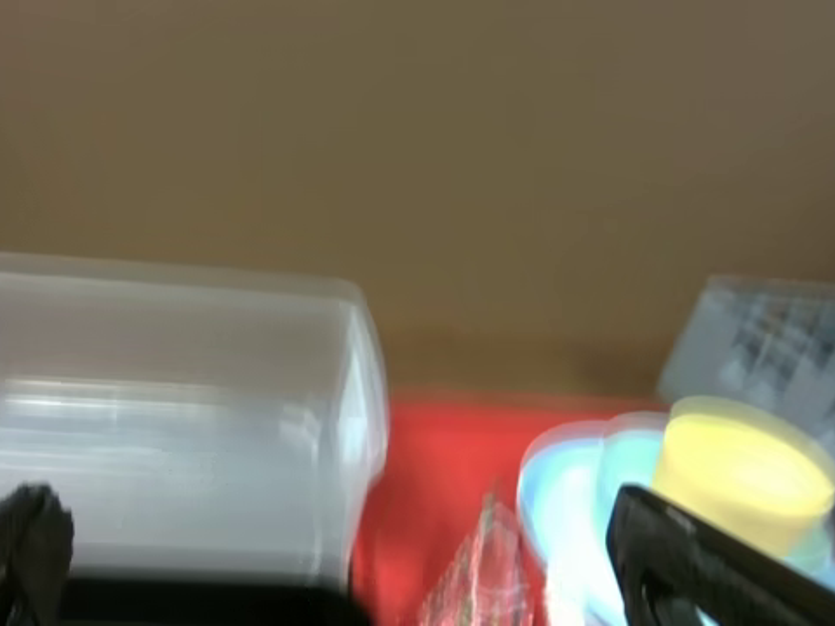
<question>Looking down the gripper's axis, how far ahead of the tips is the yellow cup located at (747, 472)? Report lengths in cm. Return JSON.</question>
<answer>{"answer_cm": 14.8}</answer>
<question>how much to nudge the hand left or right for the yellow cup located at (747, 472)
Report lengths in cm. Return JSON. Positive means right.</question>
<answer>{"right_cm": 20.6}</answer>
